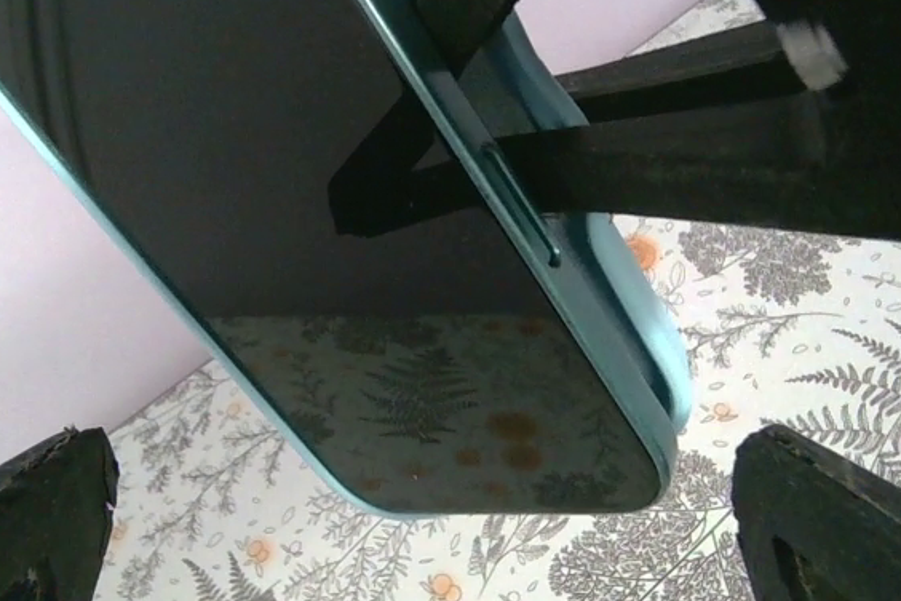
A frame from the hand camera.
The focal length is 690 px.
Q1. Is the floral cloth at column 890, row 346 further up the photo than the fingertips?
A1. yes

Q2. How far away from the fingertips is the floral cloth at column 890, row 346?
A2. 37.7 cm

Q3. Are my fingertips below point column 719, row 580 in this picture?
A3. no

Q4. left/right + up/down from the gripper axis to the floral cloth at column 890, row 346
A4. right 25.5 cm; down 14.7 cm

